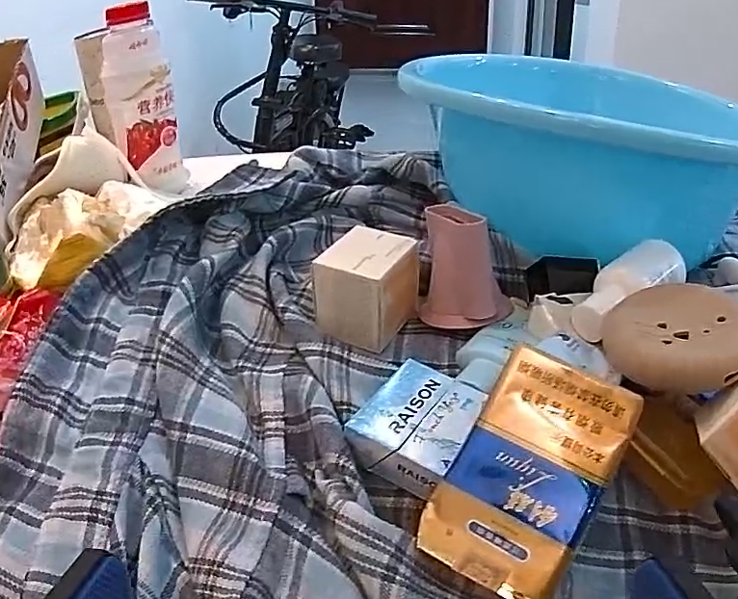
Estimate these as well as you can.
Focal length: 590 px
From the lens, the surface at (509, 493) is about 19.8 cm away.
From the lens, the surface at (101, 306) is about 31.9 cm away.
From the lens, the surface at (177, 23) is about 158.3 cm away.
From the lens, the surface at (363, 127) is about 289.7 cm away.
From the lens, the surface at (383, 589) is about 19.0 cm away.
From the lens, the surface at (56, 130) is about 53.1 cm away.
